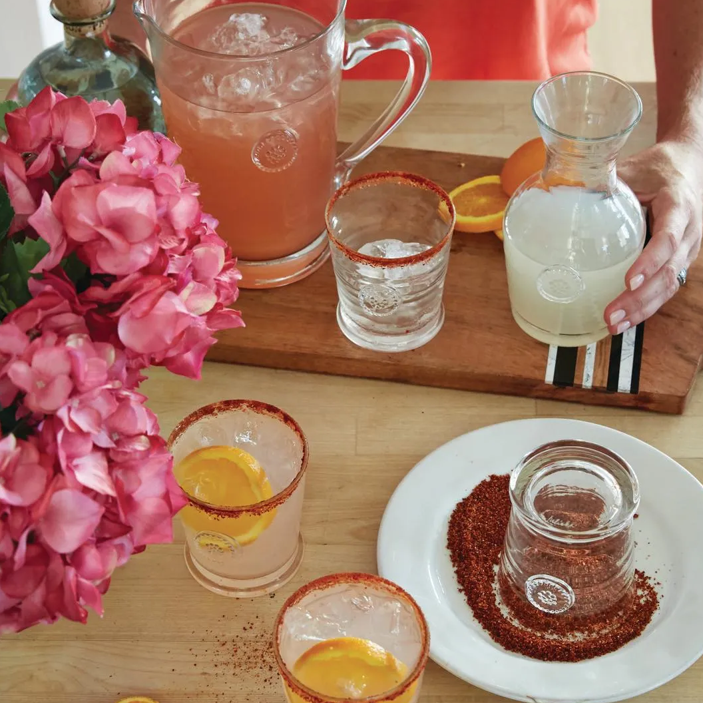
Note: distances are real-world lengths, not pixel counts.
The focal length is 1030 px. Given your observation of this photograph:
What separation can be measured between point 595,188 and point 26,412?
630mm

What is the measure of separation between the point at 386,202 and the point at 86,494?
24.4 inches

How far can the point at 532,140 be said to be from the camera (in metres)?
1.17

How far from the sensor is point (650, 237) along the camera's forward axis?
1107 mm

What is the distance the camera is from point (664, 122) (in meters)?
1.27

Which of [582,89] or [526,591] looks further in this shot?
[582,89]

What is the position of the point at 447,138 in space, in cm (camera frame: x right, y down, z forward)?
(12, -28, 133)

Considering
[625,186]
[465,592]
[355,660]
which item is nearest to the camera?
[355,660]

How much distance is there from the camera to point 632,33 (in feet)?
9.40

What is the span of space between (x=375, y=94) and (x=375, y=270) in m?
0.48

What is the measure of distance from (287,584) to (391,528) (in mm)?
101

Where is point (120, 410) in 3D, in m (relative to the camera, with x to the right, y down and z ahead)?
(-0.13, 0.03, 0.57)

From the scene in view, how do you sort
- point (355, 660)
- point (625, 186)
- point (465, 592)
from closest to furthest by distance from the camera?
point (355, 660) < point (465, 592) < point (625, 186)

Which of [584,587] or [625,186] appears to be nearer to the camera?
[584,587]

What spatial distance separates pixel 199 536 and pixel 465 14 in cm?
96

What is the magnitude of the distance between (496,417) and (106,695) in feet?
1.46

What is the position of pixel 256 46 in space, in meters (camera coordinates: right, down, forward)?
(-0.09, -0.30, 1.03)

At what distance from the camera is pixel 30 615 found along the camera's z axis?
55 cm

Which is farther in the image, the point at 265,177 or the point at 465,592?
the point at 265,177

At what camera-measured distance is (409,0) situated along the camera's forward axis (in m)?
1.47

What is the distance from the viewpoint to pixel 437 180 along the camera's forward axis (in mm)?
1253

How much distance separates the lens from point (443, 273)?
3.44 feet

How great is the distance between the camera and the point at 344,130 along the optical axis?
1.34 meters
